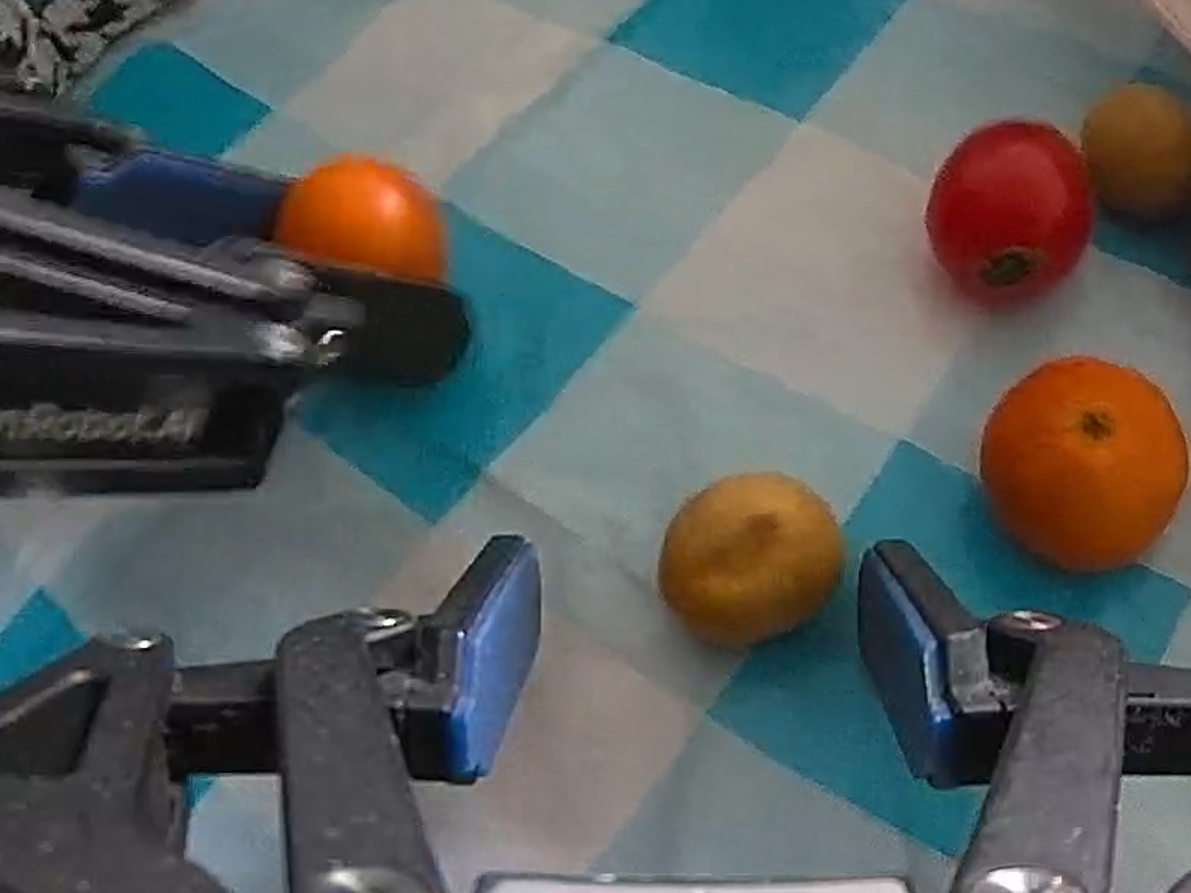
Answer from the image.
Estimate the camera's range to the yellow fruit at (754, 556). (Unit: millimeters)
157 mm

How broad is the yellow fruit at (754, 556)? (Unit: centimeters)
2.8 cm

